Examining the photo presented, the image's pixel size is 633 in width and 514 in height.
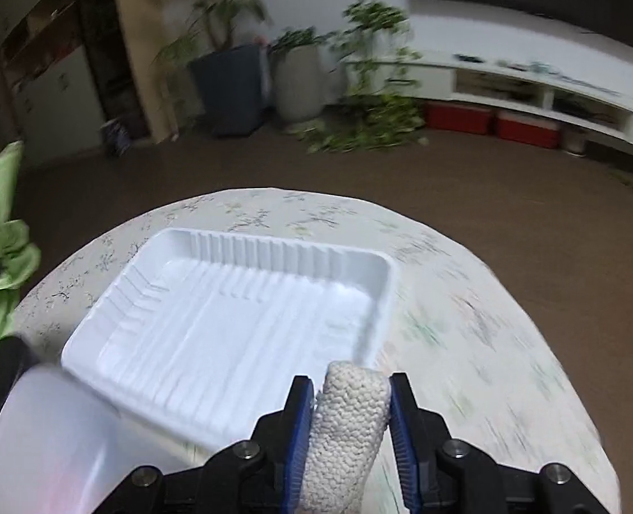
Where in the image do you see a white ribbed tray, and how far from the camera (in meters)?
(240,313), 0.302 meters

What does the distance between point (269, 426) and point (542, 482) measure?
0.238 feet

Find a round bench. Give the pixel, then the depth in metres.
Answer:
(487,313), 0.265 metres

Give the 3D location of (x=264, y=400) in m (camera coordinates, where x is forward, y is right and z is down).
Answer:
(0.235, -0.040, 0.104)

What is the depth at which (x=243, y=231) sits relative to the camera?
39.7cm

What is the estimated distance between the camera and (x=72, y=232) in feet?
4.990

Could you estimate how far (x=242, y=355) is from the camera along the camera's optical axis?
0.268 metres

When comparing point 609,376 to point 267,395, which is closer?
point 267,395

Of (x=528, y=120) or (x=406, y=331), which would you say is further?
(x=528, y=120)

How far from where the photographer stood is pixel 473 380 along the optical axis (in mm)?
222

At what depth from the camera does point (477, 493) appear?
52 millimetres

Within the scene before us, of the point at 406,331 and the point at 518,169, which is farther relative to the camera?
the point at 518,169

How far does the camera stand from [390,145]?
1565 millimetres

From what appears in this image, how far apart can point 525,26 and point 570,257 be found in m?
1.303

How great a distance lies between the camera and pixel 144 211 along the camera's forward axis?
1.488 meters

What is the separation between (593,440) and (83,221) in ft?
6.790

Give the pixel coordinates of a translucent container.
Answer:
(55, 447)

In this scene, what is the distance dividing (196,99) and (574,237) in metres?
2.305

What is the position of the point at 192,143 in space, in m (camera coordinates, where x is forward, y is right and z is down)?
(2.006, -0.786, -0.726)

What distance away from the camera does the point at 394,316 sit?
27.7 centimetres
